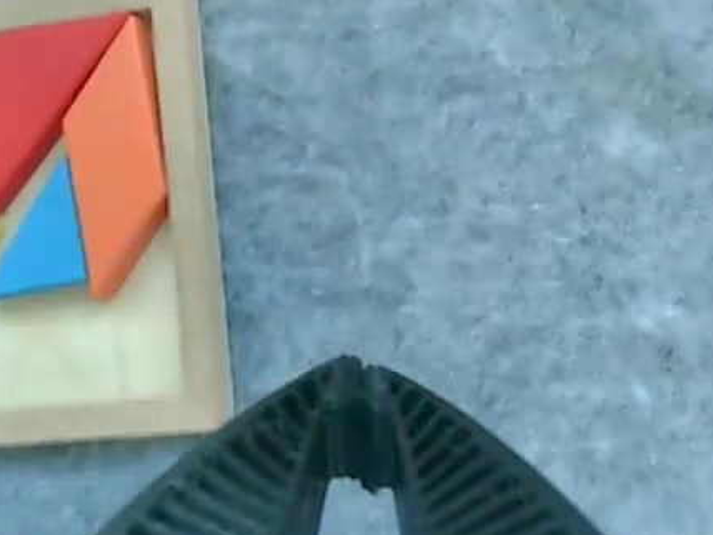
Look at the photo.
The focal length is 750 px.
Going by depth from the camera, is the surface at x=618, y=84 the nearer one relative to the surface at x=5, y=215? -> yes
Tell me: the surface at x=87, y=365 or the surface at x=329, y=422, which is nearer the camera? -> surface at x=329, y=422
The surface at x=462, y=405 is less than 0.3 m from camera, true? -> yes
How far from the camera would you say the surface at x=152, y=227 is? Measure in metres. Just the number. -> 0.20
